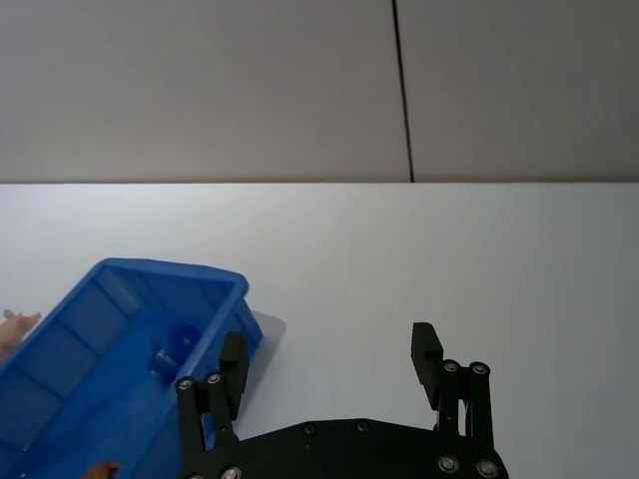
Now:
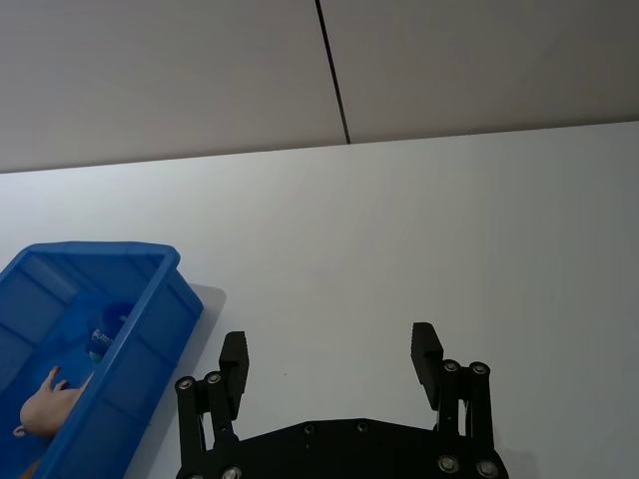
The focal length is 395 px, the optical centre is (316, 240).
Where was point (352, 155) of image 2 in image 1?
[420, 194]
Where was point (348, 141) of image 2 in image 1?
[413, 178]
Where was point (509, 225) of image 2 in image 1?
[589, 283]
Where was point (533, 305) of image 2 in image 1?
[619, 375]
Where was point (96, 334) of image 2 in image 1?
[160, 355]
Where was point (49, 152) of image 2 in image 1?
[122, 167]
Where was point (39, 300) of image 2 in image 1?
[107, 312]
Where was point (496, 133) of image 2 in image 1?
[572, 183]
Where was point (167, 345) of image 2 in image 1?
hidden
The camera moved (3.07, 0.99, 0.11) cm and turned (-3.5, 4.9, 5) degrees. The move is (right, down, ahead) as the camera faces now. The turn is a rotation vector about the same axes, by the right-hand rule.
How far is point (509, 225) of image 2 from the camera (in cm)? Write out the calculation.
In image 1: (589, 283)
Lens distortion: small
Without the rotation = (589, 283) rotated by (3.5, -4.9, -5) degrees = (543, 236)
Disparity in x = 543 − 509 = 34 px
Pixels from centre = 543 − 316 = 227 px
Depth = (focal length × move right − pixels from centre × move ahead) / disparity = (395 × 3.07 − 227 × 0.11) / 34 = (1212.65 − 24.97) / 34 = 1187.68 / 34 = 34.9 cm
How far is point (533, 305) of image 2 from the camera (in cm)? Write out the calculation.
In image 1: (619, 375)
Lens distortion: small
Without the rotation = (619, 375) rotated by (3.5, -4.9, -5) degrees = (573, 318)
Disparity in x = 573 − 533 = 40 px
Pixels from centre = 573 − 316 = 257 px
Depth = (focal length × move right − pixels from centre × move ahead) / disparity = (395 × 3.07 − 257 × 0.11) / 40 = (1212.65 − 28.27) / 40 = 1184.38 / 40 = 29.6 cm
